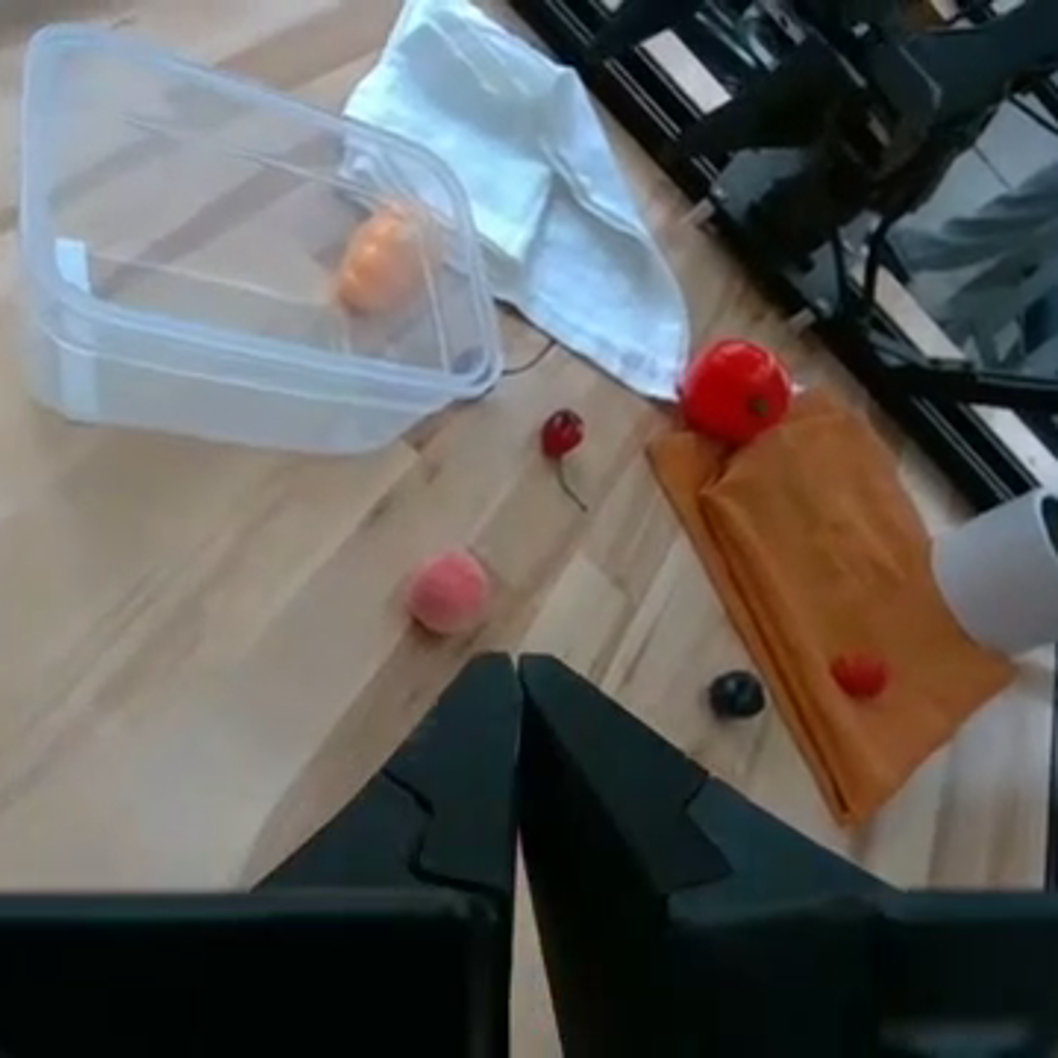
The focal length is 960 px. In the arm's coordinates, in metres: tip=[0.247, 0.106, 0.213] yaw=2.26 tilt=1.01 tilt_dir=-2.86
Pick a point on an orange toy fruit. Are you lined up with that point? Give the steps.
Orange toy fruit: at (383, 268)
Spot straight below the gripper: (65, 947)
Error right in the image ≈ 0.072 m
Error up in the image ≈ 0.278 m
Image right, in the arm's axes = (cos(yaw), sin(yaw)) = (cos(2.26), sin(2.26)) = (-0.636, 0.772)
Image up, in the arm's axes = (-sin(yaw), cos(yaw)) = (-0.772, -0.636)
Move = error right × image right + error up × image up = 0.072 × (-0.636, 0.772) + 0.278 × (-0.772, -0.636) = (-0.260, -0.121) m
Goal = tip + move = (0.247, 0.106) + (-0.260, -0.121) = (-0.013, -0.015) m
Length of the move = √((-0.260)² + (-0.121)²) = 0.287 m
Lined up (within 0.02 m)? 0.287 ≥ 0.02, so no
